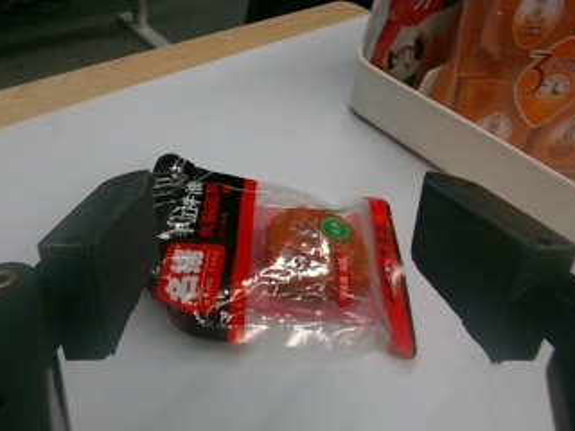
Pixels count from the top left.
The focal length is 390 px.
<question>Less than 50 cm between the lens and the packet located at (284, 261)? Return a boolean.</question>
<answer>true</answer>
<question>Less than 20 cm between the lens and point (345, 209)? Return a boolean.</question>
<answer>false</answer>
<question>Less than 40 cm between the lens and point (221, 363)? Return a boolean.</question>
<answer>true</answer>
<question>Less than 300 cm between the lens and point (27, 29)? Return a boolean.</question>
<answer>true</answer>
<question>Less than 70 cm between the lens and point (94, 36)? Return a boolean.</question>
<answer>false</answer>
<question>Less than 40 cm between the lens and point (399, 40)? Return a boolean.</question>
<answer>true</answer>
